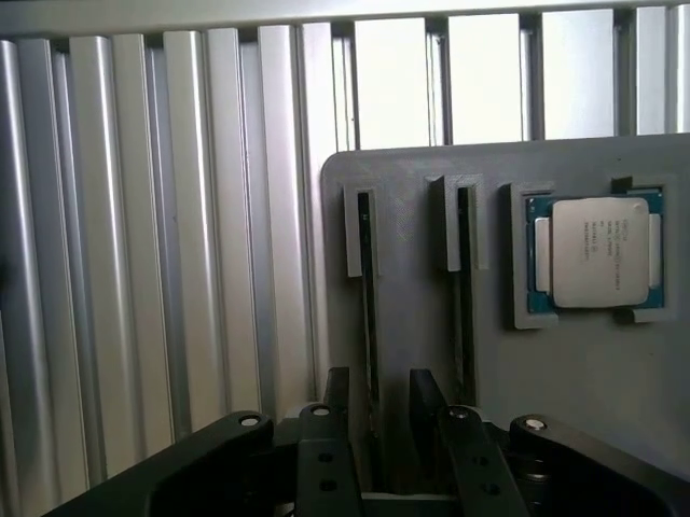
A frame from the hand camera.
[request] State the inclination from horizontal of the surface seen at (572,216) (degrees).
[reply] 1°
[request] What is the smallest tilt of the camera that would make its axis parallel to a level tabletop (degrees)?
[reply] 88°
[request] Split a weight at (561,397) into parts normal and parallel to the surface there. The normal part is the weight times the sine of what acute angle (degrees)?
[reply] 89°
